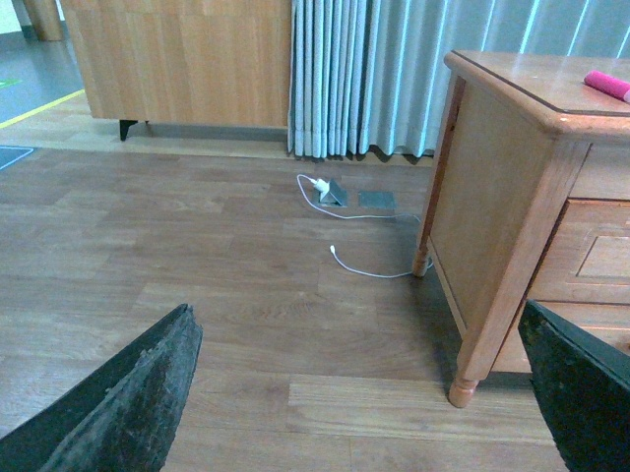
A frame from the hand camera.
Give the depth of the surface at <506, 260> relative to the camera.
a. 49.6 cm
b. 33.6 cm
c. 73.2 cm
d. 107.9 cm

a

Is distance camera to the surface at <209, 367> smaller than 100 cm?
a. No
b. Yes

b

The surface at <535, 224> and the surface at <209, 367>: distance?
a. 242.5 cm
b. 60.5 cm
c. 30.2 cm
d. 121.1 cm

b

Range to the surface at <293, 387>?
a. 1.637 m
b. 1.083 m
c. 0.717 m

c

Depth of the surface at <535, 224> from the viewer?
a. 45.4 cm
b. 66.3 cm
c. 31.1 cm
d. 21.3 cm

a

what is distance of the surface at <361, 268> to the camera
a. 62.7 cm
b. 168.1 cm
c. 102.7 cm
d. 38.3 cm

c

